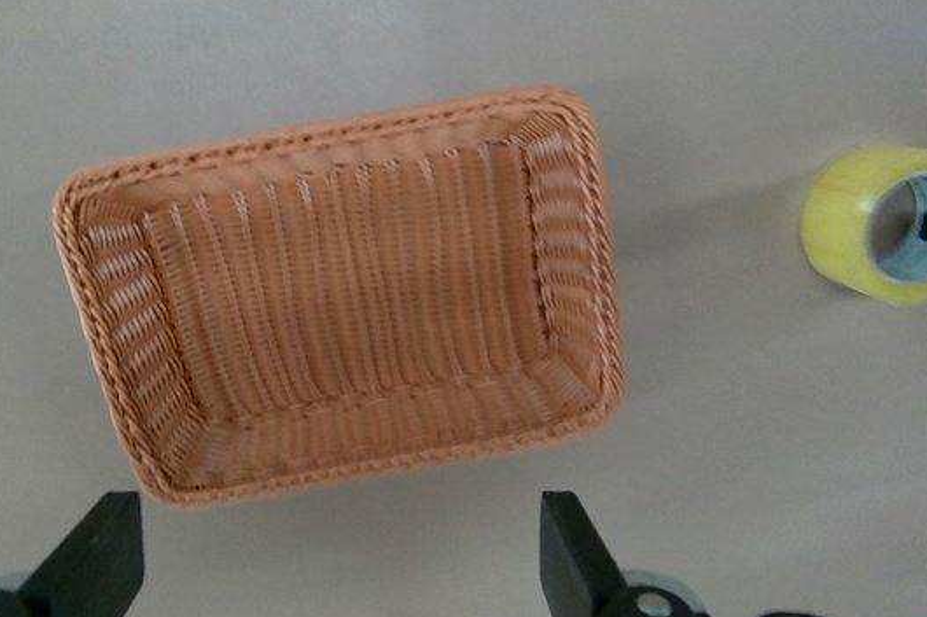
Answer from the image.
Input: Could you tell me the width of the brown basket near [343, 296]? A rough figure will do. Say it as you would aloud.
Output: twenty-four centimetres
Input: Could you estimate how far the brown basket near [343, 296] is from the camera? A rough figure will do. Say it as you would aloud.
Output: fifty centimetres
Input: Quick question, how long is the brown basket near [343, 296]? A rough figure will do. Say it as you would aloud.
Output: thirty-four centimetres
